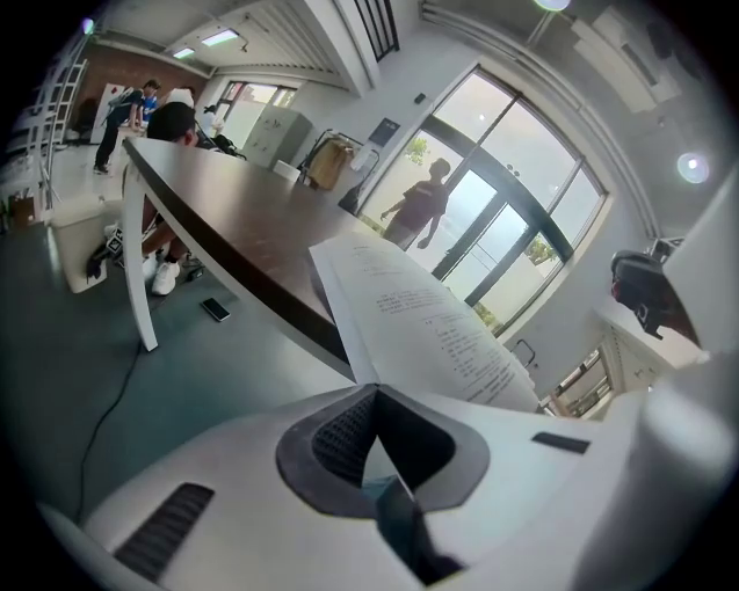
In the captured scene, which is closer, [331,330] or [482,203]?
[331,330]

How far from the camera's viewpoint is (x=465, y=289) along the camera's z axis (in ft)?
9.378

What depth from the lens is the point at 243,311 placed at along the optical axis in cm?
90.0

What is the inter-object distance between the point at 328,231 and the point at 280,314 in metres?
0.222

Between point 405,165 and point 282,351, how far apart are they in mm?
3154

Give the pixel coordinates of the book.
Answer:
[428,325]

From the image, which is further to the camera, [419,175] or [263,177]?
[419,175]

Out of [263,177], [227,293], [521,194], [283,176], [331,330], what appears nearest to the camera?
[331,330]

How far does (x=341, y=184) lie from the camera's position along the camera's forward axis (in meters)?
2.538

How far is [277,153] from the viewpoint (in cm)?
222.4

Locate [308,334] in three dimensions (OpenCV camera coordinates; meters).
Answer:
(-0.047, 0.030, 0.129)

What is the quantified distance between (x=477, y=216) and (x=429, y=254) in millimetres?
1027

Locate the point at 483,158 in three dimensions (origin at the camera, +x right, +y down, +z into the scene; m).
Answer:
(1.813, -2.227, 2.089)

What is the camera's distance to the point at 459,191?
240.9cm

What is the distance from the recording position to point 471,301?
2.881 m

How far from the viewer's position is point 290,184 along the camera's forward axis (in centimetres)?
51.3

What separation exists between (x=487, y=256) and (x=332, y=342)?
3269 mm

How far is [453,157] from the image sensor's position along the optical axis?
2.256m
